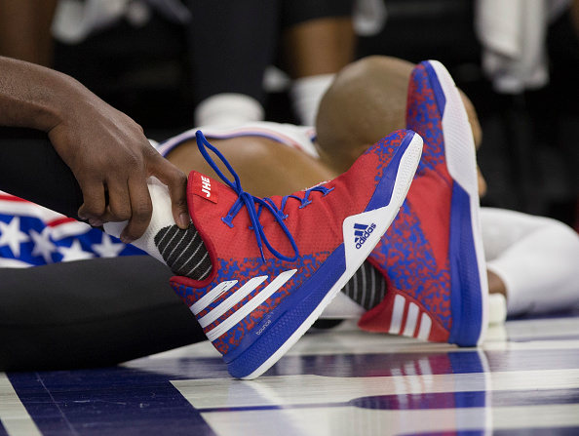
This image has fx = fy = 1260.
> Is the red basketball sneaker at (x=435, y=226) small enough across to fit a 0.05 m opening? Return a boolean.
False
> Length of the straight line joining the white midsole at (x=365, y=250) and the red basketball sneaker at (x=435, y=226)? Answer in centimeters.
Approx. 19.8 cm.
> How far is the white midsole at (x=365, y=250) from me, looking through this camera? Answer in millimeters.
Approx. 1260 mm.
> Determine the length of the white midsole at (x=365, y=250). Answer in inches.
Approx. 11.7 in.
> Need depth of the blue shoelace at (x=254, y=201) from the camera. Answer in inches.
Approx. 50.5 in.
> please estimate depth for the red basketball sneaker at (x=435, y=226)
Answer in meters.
Approx. 1.435 m.
